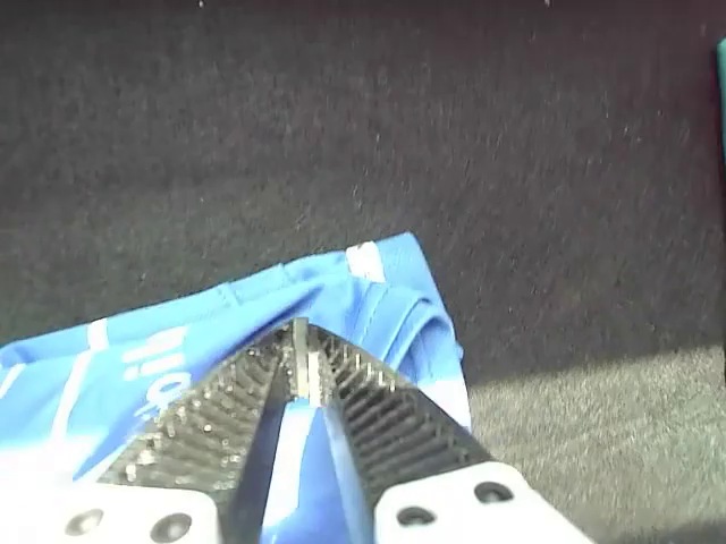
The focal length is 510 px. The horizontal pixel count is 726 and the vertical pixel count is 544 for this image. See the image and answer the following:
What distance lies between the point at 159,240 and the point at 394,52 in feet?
0.349

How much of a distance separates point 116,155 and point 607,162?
0.577 feet

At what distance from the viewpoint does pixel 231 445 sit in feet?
0.290

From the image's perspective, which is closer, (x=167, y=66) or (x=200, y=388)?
(x=200, y=388)

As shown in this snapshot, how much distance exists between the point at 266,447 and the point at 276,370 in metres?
0.018

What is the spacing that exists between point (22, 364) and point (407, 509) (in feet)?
0.498

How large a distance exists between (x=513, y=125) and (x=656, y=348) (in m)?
0.100

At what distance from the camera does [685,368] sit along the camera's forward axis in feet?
0.646

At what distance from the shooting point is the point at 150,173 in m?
0.179

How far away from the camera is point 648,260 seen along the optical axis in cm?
19.4

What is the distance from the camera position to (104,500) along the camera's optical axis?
2.86 inches

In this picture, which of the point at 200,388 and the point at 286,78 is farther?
the point at 286,78

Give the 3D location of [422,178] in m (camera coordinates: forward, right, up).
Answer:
(0.187, 0.026, 0.031)

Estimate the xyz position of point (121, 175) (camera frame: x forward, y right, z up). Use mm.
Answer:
(179, -79, 31)

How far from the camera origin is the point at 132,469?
8.1 centimetres

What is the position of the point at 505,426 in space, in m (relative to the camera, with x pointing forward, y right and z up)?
(0.193, 0.057, -0.060)

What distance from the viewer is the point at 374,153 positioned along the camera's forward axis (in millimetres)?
185

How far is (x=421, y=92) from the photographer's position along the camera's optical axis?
18.6cm

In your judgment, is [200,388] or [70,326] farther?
[70,326]

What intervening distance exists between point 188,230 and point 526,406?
0.456 feet

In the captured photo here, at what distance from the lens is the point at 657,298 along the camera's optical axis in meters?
0.195
